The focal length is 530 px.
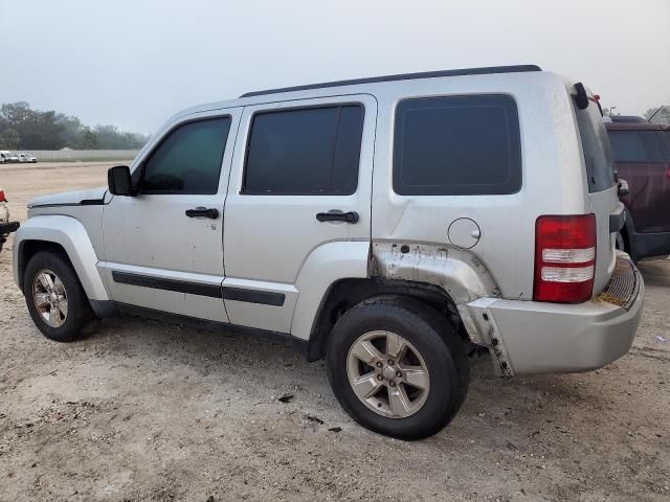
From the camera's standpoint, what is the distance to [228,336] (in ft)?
14.6

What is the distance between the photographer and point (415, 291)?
2799 millimetres

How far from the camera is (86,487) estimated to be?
2521 millimetres

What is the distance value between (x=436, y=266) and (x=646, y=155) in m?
4.41

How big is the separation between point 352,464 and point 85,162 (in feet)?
189

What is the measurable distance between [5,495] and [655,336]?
14.9 feet

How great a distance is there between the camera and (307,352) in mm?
3141

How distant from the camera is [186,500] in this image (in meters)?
2.43

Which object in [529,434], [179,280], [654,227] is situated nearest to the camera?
[529,434]

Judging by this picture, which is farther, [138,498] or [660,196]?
[660,196]

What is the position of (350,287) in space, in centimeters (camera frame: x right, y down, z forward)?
(9, 21, 304)

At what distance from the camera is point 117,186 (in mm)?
3623

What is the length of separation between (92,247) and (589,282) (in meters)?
3.38

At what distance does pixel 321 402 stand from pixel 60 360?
2.09m

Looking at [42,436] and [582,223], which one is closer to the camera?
[582,223]

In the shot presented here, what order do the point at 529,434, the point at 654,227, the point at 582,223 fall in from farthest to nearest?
the point at 654,227, the point at 529,434, the point at 582,223

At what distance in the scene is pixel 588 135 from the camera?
9.03 feet

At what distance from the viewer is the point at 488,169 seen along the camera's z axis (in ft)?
8.41

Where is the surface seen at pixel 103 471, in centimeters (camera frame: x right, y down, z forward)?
(-115, 109, 264)

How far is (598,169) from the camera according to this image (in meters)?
2.79

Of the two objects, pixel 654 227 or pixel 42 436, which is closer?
pixel 42 436

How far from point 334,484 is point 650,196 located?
4880mm

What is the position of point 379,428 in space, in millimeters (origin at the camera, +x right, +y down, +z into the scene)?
(242, 964, 2904)
